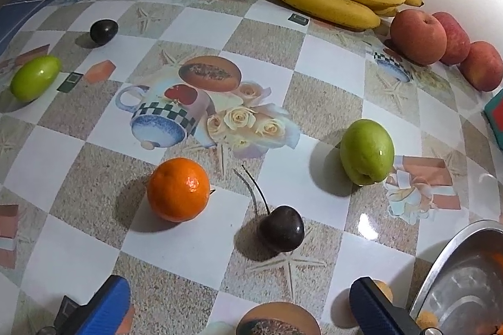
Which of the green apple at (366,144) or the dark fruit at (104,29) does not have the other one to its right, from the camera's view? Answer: the green apple
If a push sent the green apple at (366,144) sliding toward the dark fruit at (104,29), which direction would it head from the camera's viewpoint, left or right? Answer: left
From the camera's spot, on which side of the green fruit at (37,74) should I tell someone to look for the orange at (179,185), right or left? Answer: right
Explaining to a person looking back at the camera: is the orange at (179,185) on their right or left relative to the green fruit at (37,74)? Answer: left
